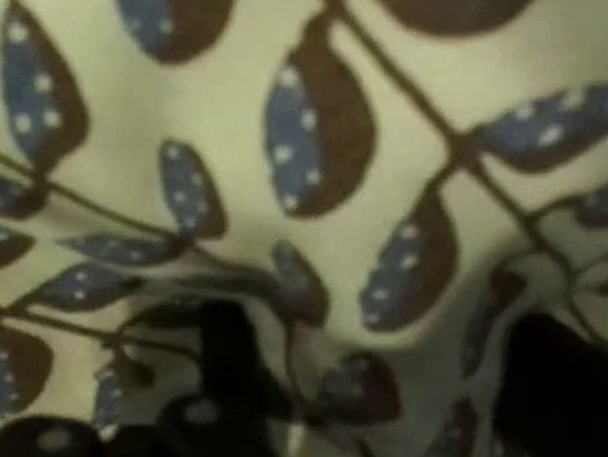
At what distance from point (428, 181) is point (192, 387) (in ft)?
0.179

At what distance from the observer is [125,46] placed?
99 millimetres

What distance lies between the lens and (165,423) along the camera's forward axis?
121 mm

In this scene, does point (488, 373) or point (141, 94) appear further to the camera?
point (488, 373)

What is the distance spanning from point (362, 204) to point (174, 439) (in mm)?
38

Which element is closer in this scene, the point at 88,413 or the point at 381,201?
the point at 381,201

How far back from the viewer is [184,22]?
9.7cm

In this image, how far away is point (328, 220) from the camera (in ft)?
0.361

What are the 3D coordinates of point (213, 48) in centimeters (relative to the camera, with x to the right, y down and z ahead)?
(-1.0, -1.9, 9.9)

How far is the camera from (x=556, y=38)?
0.098m

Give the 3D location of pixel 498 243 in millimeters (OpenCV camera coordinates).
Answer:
(23, 2, 115)

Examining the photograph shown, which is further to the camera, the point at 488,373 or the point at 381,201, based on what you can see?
the point at 488,373

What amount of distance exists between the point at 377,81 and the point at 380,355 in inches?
1.54

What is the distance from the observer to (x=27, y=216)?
119 millimetres

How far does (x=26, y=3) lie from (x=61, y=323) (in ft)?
0.181

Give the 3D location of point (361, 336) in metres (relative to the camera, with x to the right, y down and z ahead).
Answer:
(0.007, 0.014, 0.121)

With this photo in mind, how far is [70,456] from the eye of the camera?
0.110 metres

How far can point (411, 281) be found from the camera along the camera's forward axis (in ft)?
0.378

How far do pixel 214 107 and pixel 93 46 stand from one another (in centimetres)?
1.4

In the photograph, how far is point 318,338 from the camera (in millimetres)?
123

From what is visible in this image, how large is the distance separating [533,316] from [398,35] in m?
0.063
